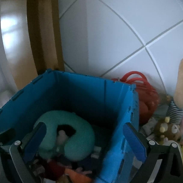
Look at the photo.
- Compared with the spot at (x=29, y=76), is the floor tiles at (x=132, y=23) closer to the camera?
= Yes.
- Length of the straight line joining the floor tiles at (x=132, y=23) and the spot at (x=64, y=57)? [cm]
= 42.2
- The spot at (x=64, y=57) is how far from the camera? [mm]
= 512
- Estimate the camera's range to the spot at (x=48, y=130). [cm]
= 31.8
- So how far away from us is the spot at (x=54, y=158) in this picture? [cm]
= 29.5
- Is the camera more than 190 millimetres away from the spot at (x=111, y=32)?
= Yes.
